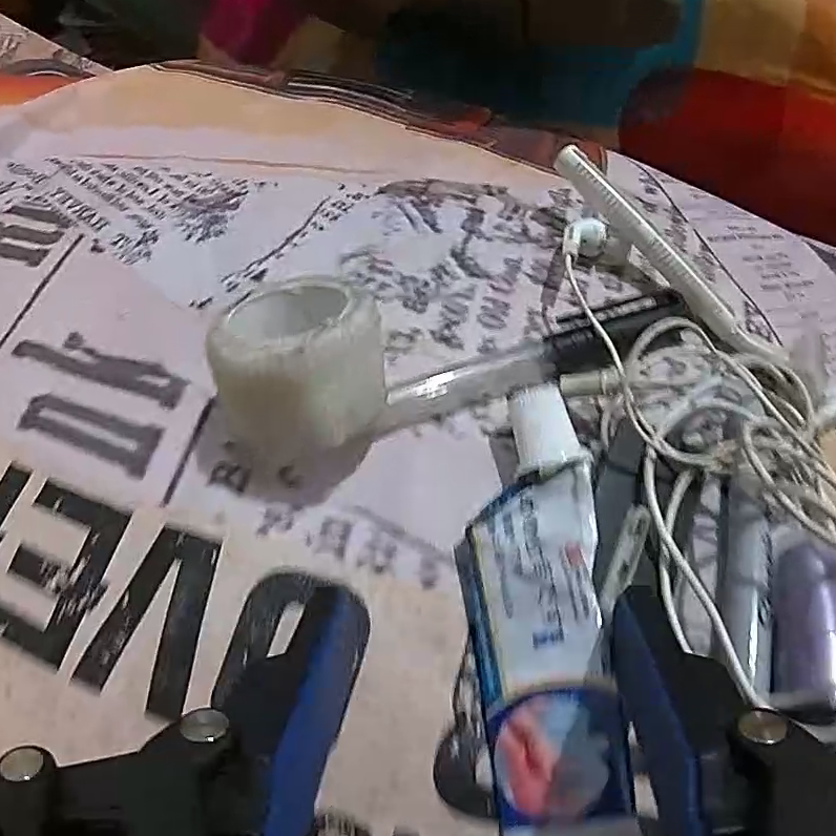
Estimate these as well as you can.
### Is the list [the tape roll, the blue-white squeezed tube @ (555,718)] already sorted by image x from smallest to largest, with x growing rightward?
Yes

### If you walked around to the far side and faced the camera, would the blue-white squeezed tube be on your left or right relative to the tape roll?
Left

